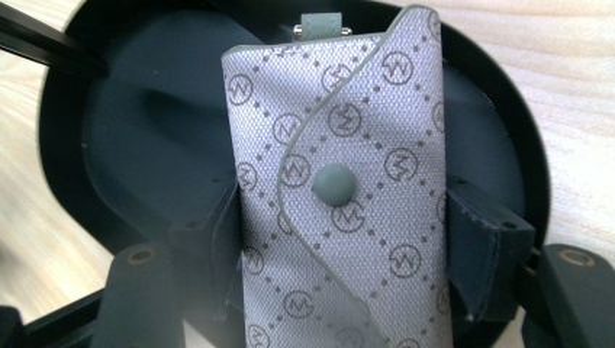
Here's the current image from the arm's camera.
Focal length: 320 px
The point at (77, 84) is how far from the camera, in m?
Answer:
0.231 m
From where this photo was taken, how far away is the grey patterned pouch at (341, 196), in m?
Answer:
0.077 m
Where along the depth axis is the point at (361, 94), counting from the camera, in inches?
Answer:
2.9 in
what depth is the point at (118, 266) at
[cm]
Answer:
6.2 cm
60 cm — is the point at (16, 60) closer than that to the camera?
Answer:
yes
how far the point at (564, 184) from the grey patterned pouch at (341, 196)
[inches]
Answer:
3.5 in
